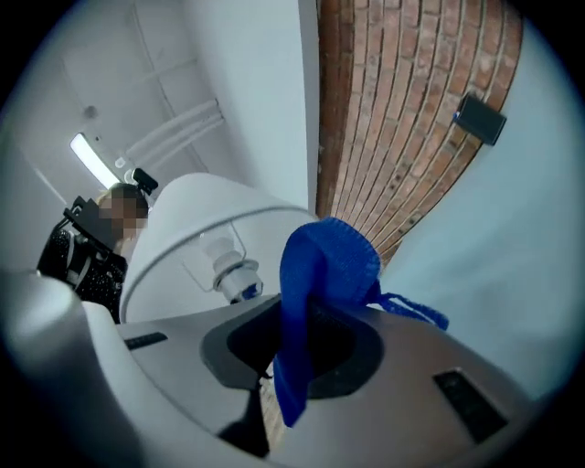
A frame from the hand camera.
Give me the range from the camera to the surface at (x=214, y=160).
6 feet
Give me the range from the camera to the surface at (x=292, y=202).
4 feet
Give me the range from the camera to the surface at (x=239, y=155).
6 feet
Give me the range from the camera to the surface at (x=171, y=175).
5 feet
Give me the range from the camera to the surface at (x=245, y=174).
7 feet
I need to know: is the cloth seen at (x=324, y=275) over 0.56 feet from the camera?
No
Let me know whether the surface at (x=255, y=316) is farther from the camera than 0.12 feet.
Yes
